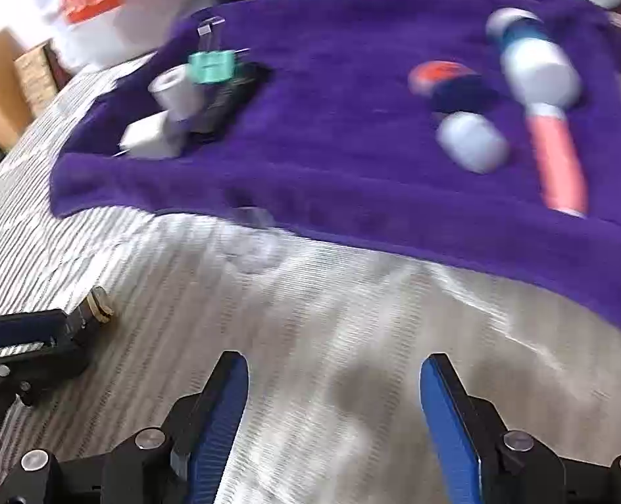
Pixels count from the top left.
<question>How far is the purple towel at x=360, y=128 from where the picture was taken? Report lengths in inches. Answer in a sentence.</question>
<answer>Looking through the camera, the purple towel at x=360, y=128 is about 8.7 inches away.</answer>
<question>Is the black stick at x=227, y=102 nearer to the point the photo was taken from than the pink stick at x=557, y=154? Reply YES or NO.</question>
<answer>NO</answer>
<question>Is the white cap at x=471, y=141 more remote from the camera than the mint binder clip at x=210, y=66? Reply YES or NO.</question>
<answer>NO</answer>
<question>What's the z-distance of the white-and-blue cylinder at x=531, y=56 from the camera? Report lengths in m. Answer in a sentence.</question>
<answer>Measured from the camera, the white-and-blue cylinder at x=531, y=56 is 0.177 metres away.</answer>
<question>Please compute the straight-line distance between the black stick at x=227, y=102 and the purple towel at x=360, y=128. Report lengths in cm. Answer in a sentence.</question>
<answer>The distance separating the black stick at x=227, y=102 and the purple towel at x=360, y=128 is roughly 9.5 centimetres.</answer>
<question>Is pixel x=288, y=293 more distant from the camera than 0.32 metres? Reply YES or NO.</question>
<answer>NO</answer>
